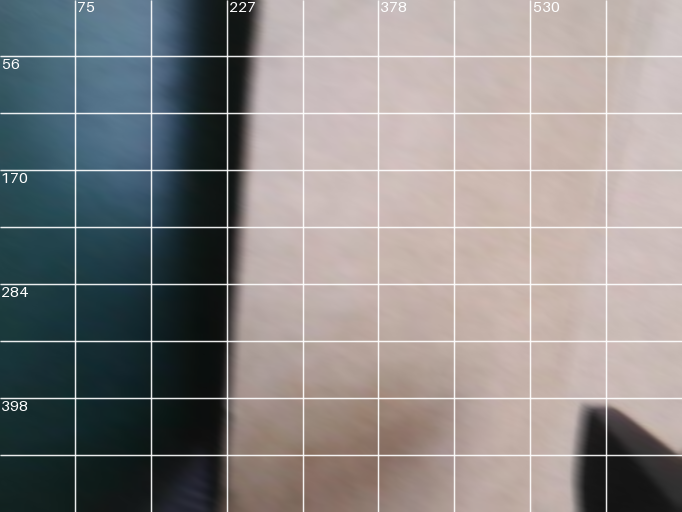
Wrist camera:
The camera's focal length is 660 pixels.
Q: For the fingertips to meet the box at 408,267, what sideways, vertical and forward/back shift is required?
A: 0.000 m to the left, then 0.033 m up, then 0.012 m forward
